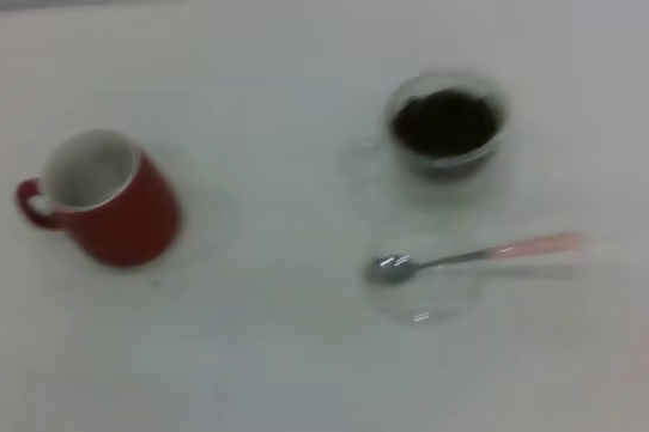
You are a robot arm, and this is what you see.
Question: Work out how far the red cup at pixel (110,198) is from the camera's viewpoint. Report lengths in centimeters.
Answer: 52.3 cm.

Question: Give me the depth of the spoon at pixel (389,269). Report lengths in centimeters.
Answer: 54.7 cm.

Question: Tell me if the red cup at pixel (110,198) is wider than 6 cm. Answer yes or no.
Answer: Yes.

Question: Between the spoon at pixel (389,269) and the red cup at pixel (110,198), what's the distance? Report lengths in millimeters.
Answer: 212 mm.

